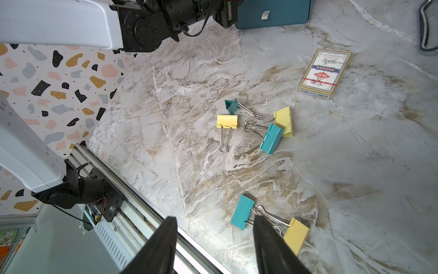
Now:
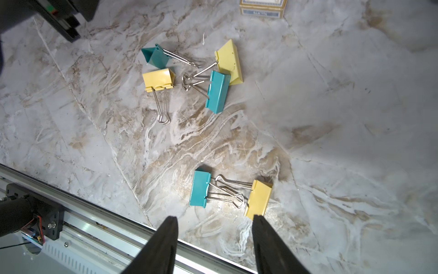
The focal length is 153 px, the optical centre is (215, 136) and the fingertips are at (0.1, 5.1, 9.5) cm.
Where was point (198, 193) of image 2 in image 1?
[239, 216]
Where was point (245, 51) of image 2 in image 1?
[297, 116]
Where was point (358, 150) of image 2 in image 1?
[399, 218]
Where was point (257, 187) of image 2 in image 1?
[295, 225]
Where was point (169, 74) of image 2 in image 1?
[236, 119]
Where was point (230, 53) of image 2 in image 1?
[286, 115]
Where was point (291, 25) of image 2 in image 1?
[337, 105]
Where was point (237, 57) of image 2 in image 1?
[291, 118]
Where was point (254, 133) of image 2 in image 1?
[297, 178]
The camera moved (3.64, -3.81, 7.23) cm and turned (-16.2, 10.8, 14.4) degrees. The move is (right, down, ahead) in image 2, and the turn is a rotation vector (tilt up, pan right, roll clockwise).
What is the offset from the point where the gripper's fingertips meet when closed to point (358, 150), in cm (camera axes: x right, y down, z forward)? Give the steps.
Same point in image 1: (399, 218)
Lens distortion: small, but non-square pixels can throw off triangulation
Depth by eye ≈ 18.5 cm
Right of the camera = (x − centre x) × depth ÷ focal length = (358 − 215) × 18.5 ÷ 153 = 17.3 cm
Down from the camera = (y − centre y) × depth ÷ focal length = (150 − 136) × 18.5 ÷ 153 = 1.7 cm
Offset = (right, down, depth) − fingertips = (17.3, 1.7, 18.5) − (0.1, 5.1, 9.5) = (17.2, -3.4, 9.0) cm
Between the fingers? no
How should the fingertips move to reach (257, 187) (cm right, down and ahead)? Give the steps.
Same point in image 1: (295, 225)
Lens distortion: small, but non-square pixels can throw off triangulation
Depth by eye ≈ 20.7 cm
Right of the camera ≈ 5.7 cm
Down from the camera ≈ 6.5 cm
Offset = (right, down, depth) − fingertips = (5.7, 6.5, 20.7) − (0.1, 5.1, 9.5) = (5.6, 1.4, 11.2) cm
Between the fingers? no
